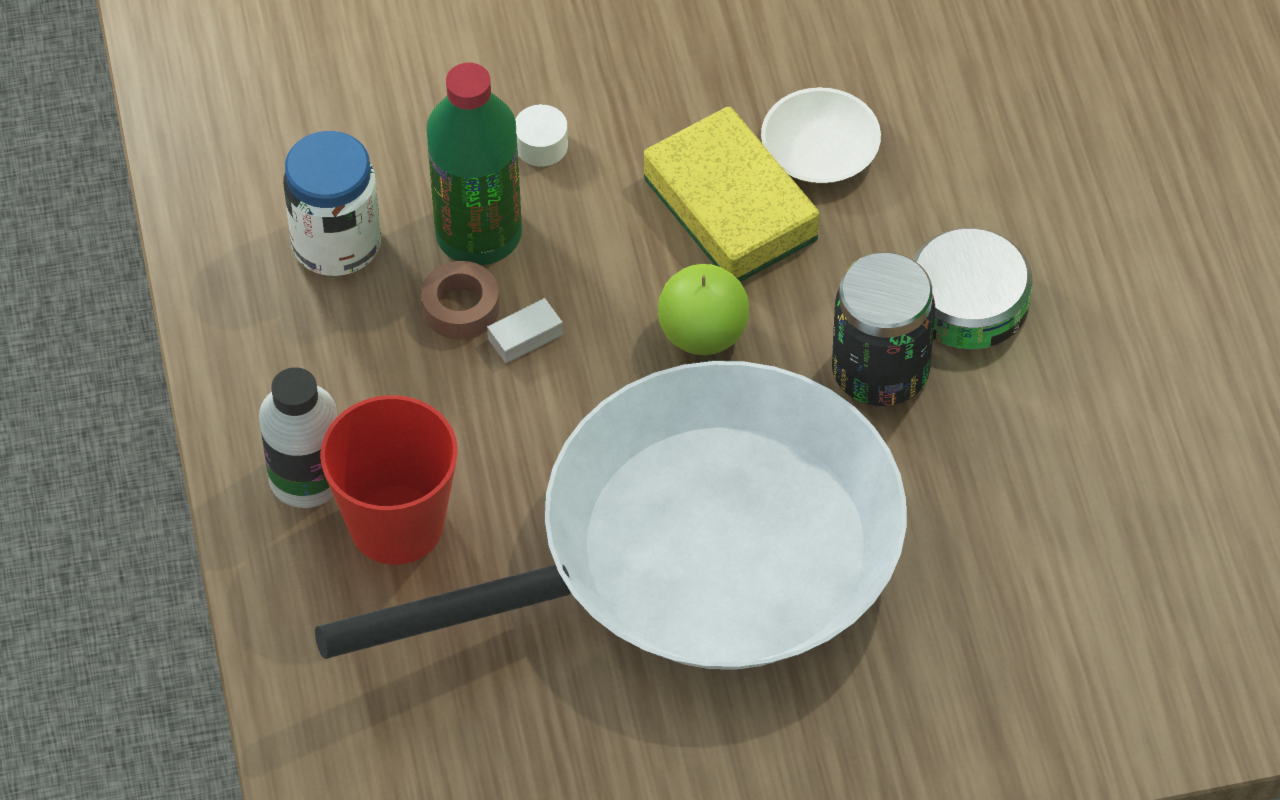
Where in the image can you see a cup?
(391, 475)

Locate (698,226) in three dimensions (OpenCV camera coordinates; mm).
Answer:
(41, -121, 2908)

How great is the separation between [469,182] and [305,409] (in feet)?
0.705

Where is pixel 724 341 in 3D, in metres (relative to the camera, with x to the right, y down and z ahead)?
(0.058, -0.040, 2.845)

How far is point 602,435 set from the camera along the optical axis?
9.200 ft

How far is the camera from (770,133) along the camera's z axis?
2.967 m

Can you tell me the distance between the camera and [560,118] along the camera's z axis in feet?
9.721

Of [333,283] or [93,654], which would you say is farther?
[93,654]

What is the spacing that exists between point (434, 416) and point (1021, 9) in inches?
23.33

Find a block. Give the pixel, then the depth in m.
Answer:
[525, 330], 2.870 m

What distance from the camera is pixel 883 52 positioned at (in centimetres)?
302.4

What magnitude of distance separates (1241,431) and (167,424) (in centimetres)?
135.9

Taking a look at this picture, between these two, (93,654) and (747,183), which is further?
(93,654)

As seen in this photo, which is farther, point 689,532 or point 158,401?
point 158,401

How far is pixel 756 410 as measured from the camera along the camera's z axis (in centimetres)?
282.9

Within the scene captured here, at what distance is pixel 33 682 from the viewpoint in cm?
374.0

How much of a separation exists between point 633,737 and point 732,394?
0.860 feet

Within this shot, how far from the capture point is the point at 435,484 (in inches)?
109.86

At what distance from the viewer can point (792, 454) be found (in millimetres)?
2825
